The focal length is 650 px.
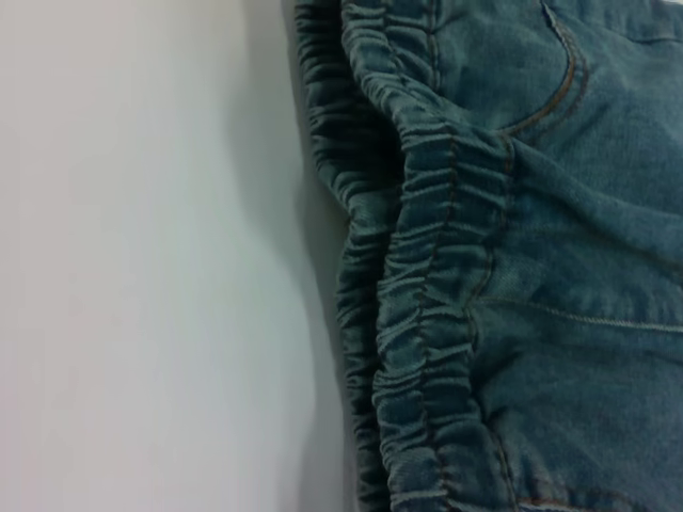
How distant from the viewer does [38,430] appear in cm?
16.2

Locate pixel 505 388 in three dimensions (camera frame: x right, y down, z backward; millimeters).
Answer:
(59, 45, -225)

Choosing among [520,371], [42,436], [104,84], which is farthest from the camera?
[520,371]

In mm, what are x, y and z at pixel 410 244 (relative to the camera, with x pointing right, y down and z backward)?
(23, -4, -200)

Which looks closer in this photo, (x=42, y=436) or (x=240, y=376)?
(x=42, y=436)

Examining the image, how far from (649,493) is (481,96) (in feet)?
0.545

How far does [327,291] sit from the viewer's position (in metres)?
0.216

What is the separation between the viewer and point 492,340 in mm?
227

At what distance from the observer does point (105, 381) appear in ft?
0.567

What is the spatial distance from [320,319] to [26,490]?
0.313ft

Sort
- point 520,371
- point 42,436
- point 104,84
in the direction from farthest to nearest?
point 520,371 → point 104,84 → point 42,436

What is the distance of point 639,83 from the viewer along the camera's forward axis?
0.297 m

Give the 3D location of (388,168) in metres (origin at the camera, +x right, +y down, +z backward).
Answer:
(0.018, -0.031, -0.219)

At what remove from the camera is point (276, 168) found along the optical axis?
217 mm

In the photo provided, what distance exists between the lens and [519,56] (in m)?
0.263

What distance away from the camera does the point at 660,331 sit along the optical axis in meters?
0.281

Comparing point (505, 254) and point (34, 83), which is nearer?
point (34, 83)

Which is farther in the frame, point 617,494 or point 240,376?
point 617,494

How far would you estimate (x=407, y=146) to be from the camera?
0.192 metres

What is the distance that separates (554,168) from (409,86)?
0.055 m

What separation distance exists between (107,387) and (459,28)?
18.2cm

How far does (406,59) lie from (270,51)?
0.156 ft

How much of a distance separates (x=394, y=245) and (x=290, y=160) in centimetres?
4.9
